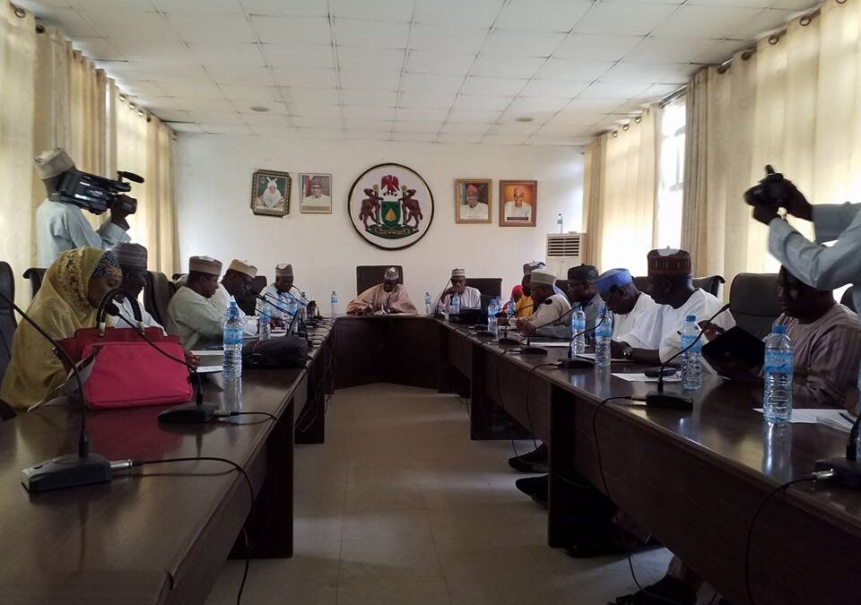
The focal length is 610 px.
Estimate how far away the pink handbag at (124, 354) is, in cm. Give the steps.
Edges: (57, 352), (186, 353)
Real span ≈ 30.5 cm
Span in pixels = √((186 - 57)² + (353 - 352)²) = 129 px
Distance from the camera = focal length × real span / span in pixels = 610 × 30.5 / 129 = 144.2 cm
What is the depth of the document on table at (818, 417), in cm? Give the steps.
Edges: (791, 411), (853, 422)
Real span ≈ 13.4 cm
Span in pixels = √((853 - 791)² + (422 - 411)²) = 63 px
Distance from the camera = focal length × real span / span in pixels = 610 × 13.4 / 63 = 129.7 cm
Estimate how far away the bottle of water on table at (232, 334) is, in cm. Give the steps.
Edges: (233, 298), (232, 380)
Real span ≈ 26.1 cm
Span in pixels = √((233 - 232)² + (380 - 298)²) = 82 px
Distance from the camera = focal length × real span / span in pixels = 610 × 26.1 / 82 = 194.2 cm
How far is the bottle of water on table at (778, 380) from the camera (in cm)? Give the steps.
Edges: (778, 324), (777, 423)
Real span ≈ 23.1 cm
Span in pixels = √((778 - 777)² + (423 - 324)²) = 99 px
Distance from the camera = focal length × real span / span in pixels = 610 × 23.1 / 99 = 142.3 cm
